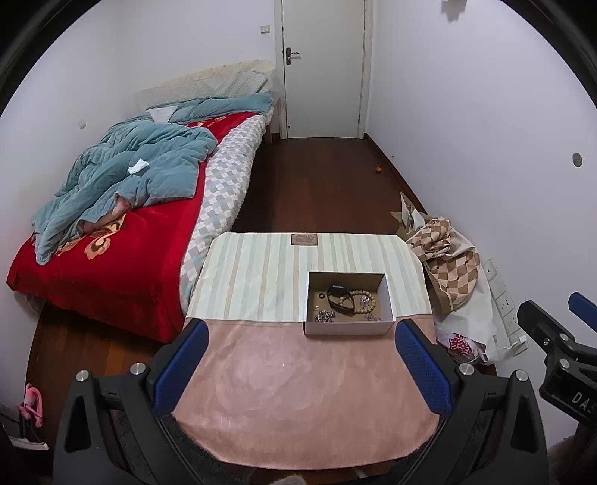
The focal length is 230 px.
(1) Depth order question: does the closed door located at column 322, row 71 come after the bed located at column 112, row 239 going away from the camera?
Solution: yes
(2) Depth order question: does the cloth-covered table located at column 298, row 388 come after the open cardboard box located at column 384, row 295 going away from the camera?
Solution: no
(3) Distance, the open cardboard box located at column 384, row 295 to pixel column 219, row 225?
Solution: approx. 53.8 centimeters
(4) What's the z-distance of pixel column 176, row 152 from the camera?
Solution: approx. 78.5 centimeters
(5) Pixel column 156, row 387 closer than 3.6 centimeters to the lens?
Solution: no
